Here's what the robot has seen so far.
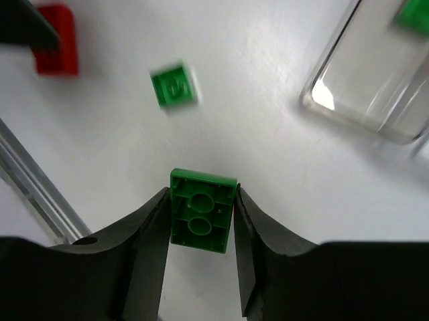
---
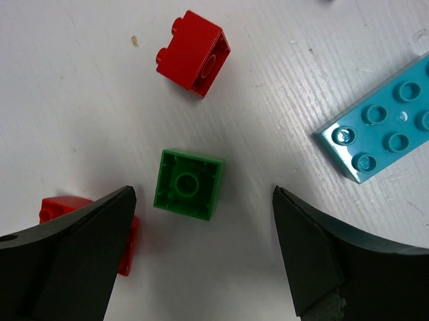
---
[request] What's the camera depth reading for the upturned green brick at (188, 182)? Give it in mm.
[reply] 144 millimetres
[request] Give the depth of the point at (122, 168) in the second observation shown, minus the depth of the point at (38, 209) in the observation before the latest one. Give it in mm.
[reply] -132 millimetres
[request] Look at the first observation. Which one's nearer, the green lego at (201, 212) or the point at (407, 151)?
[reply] the green lego at (201, 212)
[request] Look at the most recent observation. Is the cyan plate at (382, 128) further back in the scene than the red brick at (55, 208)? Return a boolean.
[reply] false
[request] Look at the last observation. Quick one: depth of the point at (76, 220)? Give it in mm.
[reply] 93 millimetres
